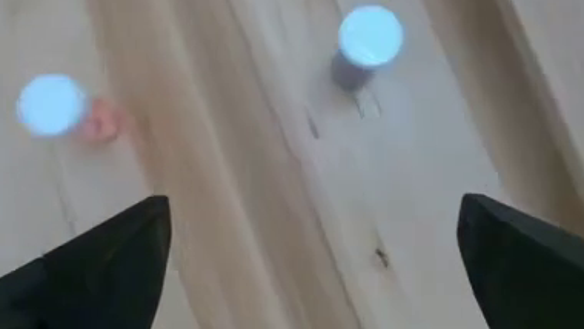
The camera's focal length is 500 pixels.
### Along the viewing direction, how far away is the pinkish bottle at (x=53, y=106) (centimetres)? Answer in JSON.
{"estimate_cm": 20.6}

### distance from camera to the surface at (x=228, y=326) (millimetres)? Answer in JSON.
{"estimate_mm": 263}

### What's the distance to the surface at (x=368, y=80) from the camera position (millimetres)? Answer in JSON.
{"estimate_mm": 265}

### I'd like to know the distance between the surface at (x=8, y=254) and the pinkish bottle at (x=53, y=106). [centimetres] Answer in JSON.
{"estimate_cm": 10.5}

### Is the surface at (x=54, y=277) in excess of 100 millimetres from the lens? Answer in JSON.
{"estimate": false}

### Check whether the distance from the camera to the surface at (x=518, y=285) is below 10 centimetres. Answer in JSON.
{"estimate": true}

